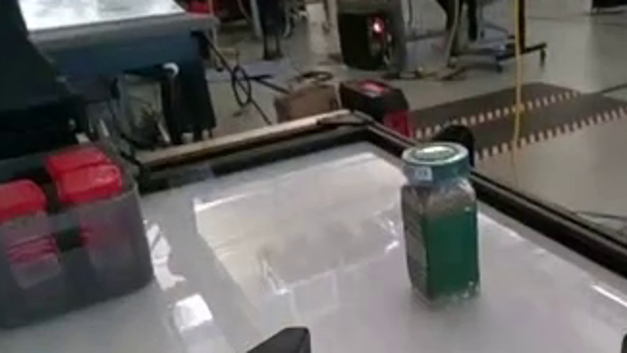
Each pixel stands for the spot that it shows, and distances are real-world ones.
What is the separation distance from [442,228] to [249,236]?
25.2 cm

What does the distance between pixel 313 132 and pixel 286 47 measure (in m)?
3.762

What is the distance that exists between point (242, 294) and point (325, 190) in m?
0.236

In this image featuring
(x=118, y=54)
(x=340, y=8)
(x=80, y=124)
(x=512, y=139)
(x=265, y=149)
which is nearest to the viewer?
(x=80, y=124)

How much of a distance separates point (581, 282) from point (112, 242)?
1.215 ft

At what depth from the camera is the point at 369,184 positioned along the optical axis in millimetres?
720

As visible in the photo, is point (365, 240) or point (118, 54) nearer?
point (365, 240)

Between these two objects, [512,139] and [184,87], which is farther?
[512,139]

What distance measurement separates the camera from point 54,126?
0.695 metres

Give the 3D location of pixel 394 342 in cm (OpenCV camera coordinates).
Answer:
(5.5, 11.3, 41.7)

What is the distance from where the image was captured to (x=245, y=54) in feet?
14.477

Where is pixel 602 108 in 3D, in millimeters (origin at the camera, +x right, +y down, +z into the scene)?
(1514, -362, 3162)

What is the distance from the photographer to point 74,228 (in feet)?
1.672

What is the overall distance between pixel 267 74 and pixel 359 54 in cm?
65.7

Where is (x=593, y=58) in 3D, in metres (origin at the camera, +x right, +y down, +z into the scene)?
(1.794, -0.763, 3.915)

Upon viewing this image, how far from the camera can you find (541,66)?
3.963 metres

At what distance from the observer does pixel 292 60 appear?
4.312 m

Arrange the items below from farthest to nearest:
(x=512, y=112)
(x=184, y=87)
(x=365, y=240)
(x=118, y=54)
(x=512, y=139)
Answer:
1. (x=512, y=112)
2. (x=512, y=139)
3. (x=184, y=87)
4. (x=118, y=54)
5. (x=365, y=240)

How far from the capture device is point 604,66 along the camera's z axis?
3.769m

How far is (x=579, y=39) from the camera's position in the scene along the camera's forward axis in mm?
4347

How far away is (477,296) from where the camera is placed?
454mm

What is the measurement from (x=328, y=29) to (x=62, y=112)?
4103 millimetres

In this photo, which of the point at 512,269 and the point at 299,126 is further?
the point at 299,126
